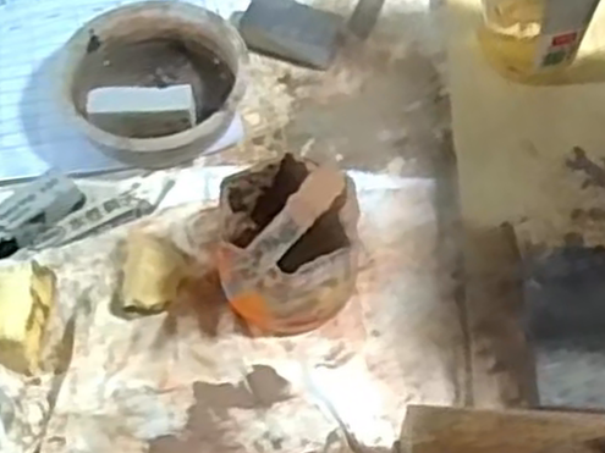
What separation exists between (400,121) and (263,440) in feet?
0.807

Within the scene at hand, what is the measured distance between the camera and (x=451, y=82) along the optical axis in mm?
650

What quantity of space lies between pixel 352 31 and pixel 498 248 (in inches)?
8.41

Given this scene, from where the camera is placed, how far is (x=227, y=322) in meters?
0.555

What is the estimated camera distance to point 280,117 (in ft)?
2.118

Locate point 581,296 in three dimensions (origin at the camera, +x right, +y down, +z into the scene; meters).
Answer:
(0.149, 0.037, 0.509)

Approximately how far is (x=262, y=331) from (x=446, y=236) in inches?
5.21

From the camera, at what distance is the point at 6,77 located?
665 millimetres

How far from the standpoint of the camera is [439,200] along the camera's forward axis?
607 mm

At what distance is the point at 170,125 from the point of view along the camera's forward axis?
0.615 metres

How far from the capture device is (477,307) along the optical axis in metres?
0.558

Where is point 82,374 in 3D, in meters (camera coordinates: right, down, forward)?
(-0.121, 0.082, 0.517)

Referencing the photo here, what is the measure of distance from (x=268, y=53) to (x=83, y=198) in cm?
17.1

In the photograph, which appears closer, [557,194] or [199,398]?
[199,398]

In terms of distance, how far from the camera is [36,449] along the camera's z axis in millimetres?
494

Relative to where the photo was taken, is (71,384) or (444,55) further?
(444,55)

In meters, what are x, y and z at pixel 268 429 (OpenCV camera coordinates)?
(-0.019, 0.112, 0.521)

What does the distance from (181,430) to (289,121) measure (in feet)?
0.754

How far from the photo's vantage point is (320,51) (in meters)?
0.664

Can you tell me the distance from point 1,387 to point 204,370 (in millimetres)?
113

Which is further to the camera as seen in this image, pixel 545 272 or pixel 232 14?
pixel 232 14

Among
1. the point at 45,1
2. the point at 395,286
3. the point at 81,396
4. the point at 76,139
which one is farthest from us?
the point at 45,1

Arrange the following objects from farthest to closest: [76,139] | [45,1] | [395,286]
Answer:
[45,1] → [76,139] → [395,286]
